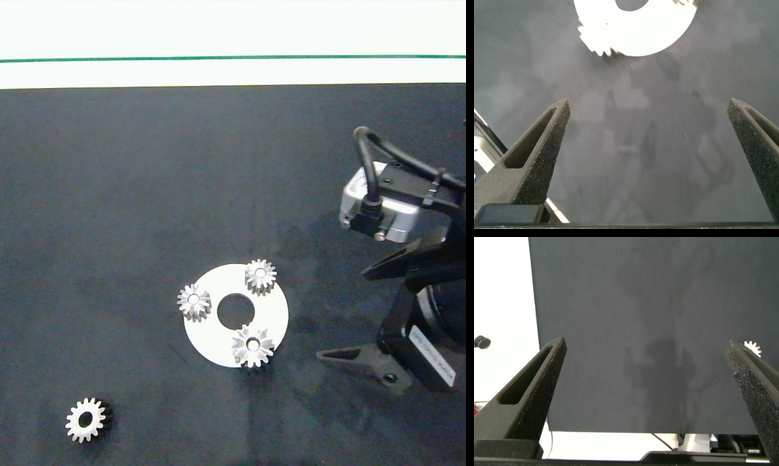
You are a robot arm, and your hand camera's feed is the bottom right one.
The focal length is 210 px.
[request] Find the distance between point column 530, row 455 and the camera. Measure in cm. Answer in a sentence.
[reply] Point column 530, row 455 is at a depth of 6.1 centimeters.
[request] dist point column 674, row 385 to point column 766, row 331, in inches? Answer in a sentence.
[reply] The segment joining point column 674, row 385 and point column 766, row 331 has a length of 7.6 inches.
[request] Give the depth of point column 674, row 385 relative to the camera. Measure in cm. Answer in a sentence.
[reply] From where the picture was taken, point column 674, row 385 is about 40.5 centimeters away.
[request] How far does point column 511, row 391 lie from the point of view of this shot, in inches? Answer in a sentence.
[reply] The estimated depth of point column 511, row 391 from the camera is 3.3 inches.
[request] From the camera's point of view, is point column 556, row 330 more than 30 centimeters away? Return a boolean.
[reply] True
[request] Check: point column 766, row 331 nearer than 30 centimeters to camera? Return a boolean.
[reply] False
